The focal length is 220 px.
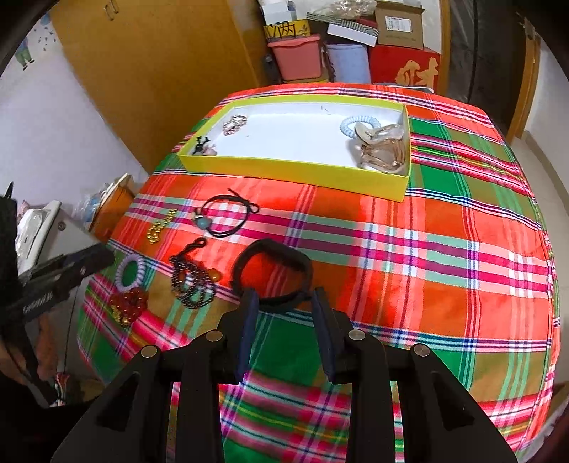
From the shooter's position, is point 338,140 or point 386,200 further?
point 338,140

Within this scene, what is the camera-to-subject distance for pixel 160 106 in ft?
2.278

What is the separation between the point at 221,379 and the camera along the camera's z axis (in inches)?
2.51

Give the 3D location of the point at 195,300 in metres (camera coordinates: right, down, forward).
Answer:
(-0.078, 0.054, 0.178)

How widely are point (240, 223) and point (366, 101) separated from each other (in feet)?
0.753

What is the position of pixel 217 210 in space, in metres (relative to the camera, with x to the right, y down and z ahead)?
(-0.071, -0.030, 0.227)

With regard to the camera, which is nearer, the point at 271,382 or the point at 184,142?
the point at 271,382

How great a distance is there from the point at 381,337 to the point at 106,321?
0.290 m

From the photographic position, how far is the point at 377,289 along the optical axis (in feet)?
0.487

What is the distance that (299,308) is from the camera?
15.5cm

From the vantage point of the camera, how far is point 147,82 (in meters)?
0.576

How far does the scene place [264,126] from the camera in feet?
0.965

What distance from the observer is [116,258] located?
233 millimetres

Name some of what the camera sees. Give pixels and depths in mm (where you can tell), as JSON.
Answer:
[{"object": "dark bead string", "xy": [191, 281]}, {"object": "black cord bracelet", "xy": [223, 217]}, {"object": "yellow tray", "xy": [291, 167], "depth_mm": 201}, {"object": "table", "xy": [426, 249], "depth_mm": 152}, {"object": "gold chain", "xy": [159, 226]}, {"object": "black band", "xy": [271, 276]}]

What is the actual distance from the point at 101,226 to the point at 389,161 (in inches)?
35.03

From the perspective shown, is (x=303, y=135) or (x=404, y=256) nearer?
(x=404, y=256)

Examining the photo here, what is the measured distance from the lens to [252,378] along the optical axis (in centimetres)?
13.4

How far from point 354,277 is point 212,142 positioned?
0.913 feet
